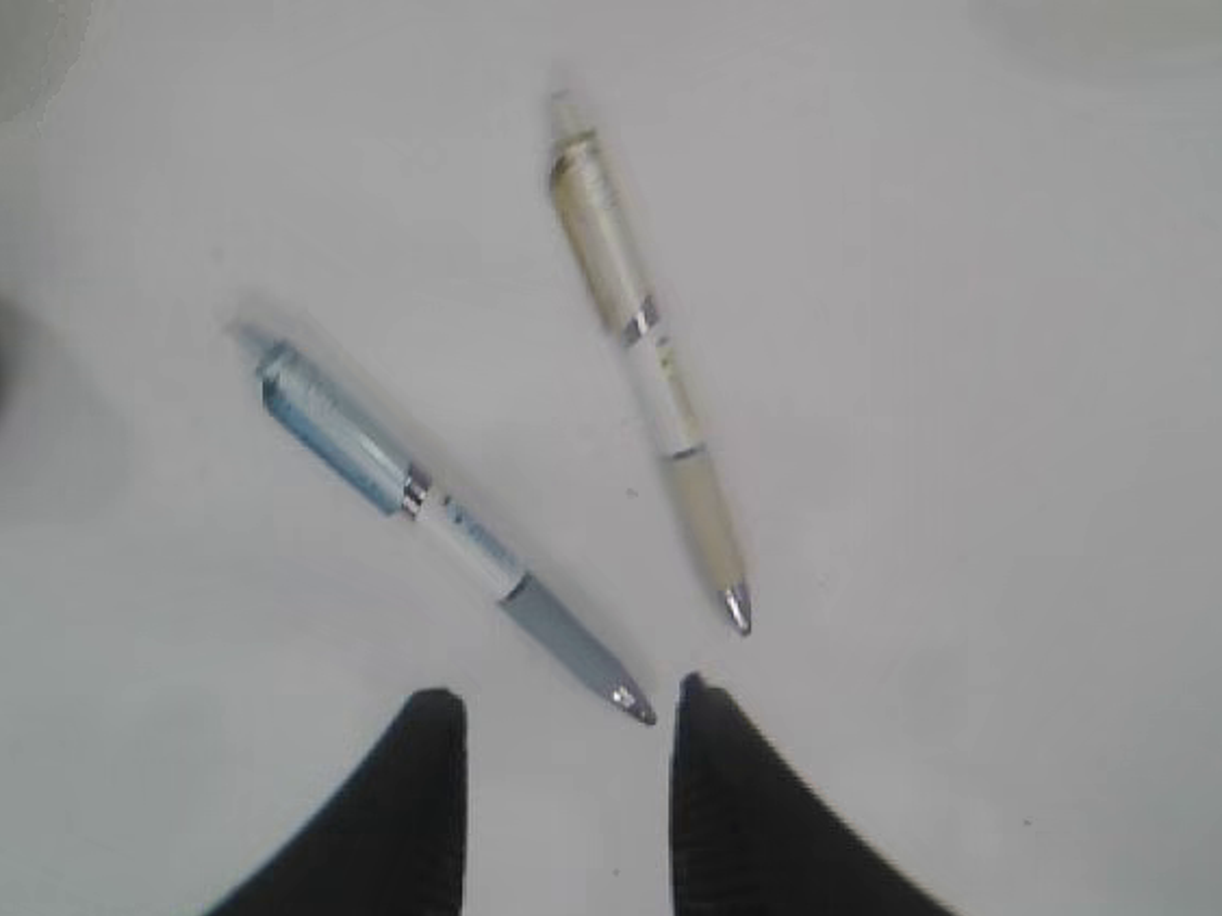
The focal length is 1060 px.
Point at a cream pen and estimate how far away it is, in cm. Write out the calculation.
Position in the image: (645, 361)
Edge pixels: (551, 104), (741, 633)
Size in the image = sqrt((741 - 551)**2 + (633 - 104)**2) = 562 px
True size ~ 14.6 cm
Depth = focal length * true size / size in the image = 1060 * 14.6 / 562 = 27.5 cm
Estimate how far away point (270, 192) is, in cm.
25.6
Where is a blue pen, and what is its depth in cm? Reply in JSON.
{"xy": [443, 524], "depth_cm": 27.0}
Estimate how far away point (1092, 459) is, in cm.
30.7
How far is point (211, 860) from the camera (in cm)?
27.5
